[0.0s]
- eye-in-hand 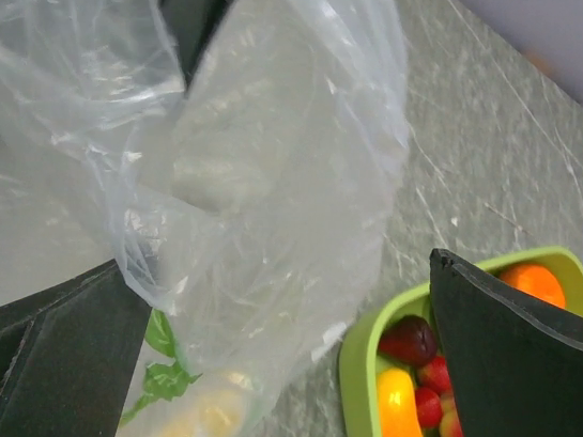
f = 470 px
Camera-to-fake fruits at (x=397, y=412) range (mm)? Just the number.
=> 412
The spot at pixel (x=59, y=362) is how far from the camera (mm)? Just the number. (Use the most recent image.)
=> 96
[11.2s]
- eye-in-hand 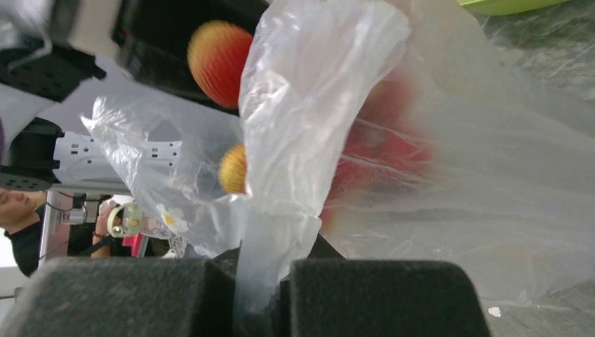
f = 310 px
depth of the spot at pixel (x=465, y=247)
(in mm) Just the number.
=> 260
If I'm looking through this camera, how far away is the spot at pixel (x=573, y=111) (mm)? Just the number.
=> 242
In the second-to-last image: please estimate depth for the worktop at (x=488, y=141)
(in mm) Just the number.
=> 621
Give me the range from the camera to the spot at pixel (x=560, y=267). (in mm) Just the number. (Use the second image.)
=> 240
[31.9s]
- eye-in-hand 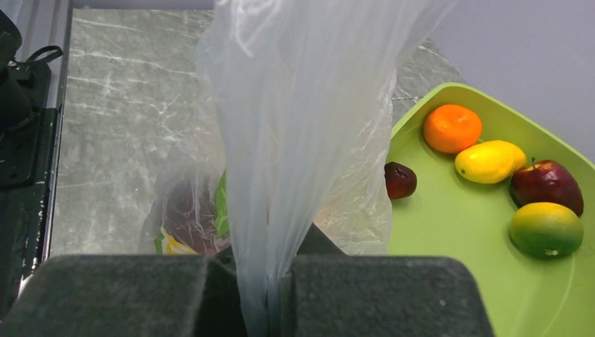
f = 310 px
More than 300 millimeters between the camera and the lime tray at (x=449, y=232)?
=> yes
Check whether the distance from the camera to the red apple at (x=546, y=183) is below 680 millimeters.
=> yes
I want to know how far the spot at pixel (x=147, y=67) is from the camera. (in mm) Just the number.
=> 471
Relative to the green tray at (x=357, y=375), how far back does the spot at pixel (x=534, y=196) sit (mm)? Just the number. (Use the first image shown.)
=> 263
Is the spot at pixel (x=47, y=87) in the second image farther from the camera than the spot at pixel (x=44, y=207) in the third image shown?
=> no
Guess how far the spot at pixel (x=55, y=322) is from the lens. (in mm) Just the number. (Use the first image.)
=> 94
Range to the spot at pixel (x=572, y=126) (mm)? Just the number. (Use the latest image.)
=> 472
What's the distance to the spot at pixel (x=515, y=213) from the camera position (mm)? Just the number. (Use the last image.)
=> 408
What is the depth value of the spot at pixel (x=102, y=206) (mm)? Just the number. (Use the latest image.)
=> 338
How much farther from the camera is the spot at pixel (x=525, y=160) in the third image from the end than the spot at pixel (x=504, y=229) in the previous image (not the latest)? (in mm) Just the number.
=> 408
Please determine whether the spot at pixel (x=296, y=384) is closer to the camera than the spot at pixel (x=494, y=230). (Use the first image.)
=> yes
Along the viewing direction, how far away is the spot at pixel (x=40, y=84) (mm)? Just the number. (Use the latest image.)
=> 404
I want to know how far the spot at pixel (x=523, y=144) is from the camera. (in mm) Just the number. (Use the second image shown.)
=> 236
